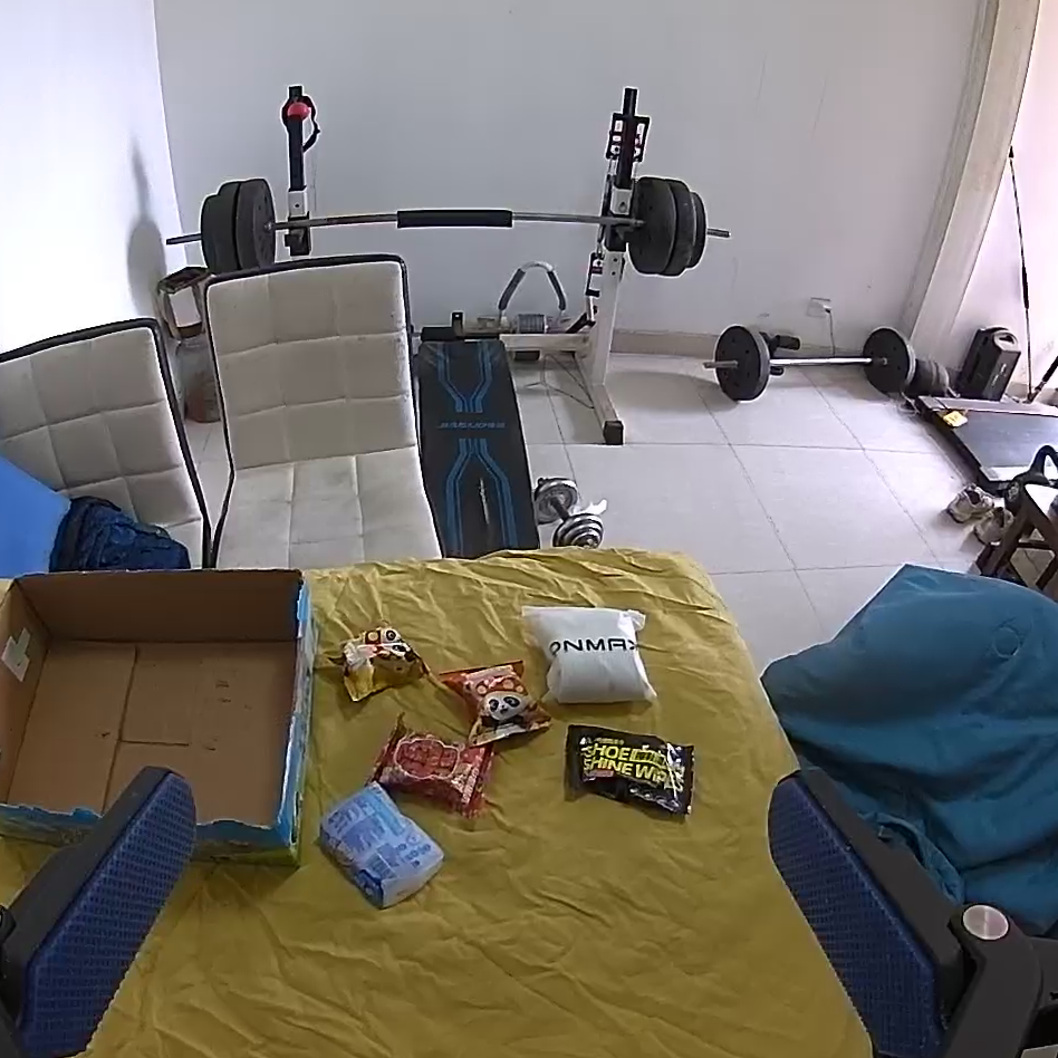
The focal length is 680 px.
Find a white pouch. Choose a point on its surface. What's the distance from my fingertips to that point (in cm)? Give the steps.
Where the fingertips would meet: pixel (488, 764), depth ≈ 12.9 cm
White pouch: pixel (596, 670), depth ≈ 65.8 cm
Forward = object depth − fingertip depth = 65.8 − 12.9 = 52.9 cm
Right of the fingertips ≈ 11.0 cm
Down from the fingertips ≈ 5.5 cm
Total distance = √(forward² + right² + down²) = √(52.9² + 11.0² + 5.5²) = 54.3 cm
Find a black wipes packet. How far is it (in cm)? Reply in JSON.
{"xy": [630, 770], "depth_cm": 60.5}
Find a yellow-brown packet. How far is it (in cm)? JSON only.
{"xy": [382, 659], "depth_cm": 67.1}
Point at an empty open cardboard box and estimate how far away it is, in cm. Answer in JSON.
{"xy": [142, 712], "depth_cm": 62.3}
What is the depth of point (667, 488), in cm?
201.8
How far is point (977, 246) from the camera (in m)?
2.081
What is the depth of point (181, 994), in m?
0.448
